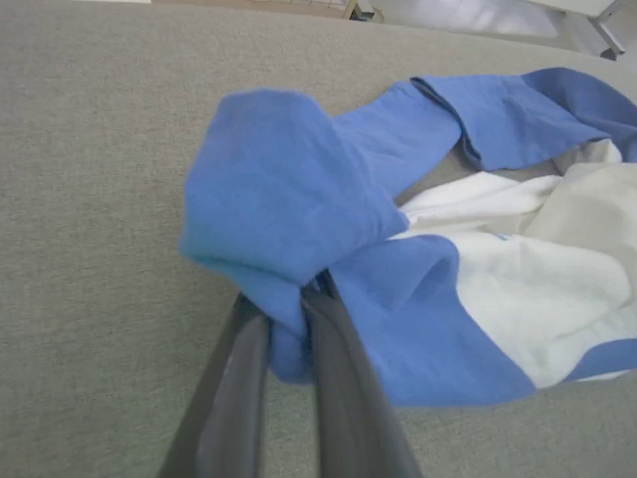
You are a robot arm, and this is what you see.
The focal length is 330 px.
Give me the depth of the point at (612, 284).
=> 196 millimeters
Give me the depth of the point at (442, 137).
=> 261 millimeters
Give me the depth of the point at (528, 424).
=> 206 millimeters
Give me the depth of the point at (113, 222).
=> 158 millimeters
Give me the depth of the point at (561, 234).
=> 222 millimeters
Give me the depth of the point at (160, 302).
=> 154 millimeters
